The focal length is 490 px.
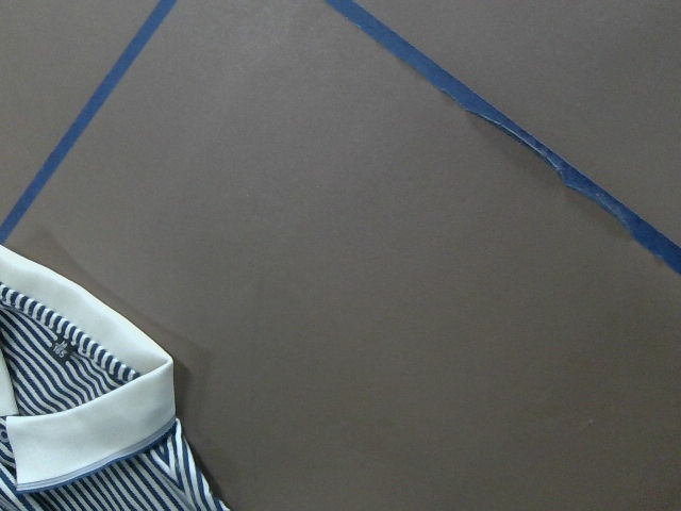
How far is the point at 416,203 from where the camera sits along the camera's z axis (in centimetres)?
26.9

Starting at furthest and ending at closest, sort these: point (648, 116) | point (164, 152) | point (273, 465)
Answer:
point (164, 152), point (273, 465), point (648, 116)

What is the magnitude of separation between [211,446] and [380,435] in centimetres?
10.2

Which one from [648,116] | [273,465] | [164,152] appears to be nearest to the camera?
[648,116]

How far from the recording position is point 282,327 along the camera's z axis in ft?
0.935

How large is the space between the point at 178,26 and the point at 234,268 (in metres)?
0.158

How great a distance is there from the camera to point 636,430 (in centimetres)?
23.9

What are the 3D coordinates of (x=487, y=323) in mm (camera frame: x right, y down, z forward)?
(76, 36, 258)

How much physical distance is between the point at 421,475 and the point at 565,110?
0.205 meters

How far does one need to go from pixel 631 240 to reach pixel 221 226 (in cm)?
22.3

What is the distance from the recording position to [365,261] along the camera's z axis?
0.275m

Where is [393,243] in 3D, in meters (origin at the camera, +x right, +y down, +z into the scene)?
(0.028, -0.006, 0.272)

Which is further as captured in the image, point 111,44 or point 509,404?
point 111,44

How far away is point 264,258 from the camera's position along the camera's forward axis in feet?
0.950

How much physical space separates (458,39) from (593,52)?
0.226 feet

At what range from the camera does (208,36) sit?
305mm

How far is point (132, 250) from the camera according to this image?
0.311 meters

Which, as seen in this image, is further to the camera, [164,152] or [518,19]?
[164,152]

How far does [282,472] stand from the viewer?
28.0 cm

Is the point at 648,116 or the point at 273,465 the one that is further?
the point at 273,465

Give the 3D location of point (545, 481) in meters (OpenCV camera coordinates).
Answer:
(0.103, 0.115, 0.248)

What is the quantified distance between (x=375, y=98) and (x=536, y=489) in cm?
22.3

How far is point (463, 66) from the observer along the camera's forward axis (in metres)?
0.266
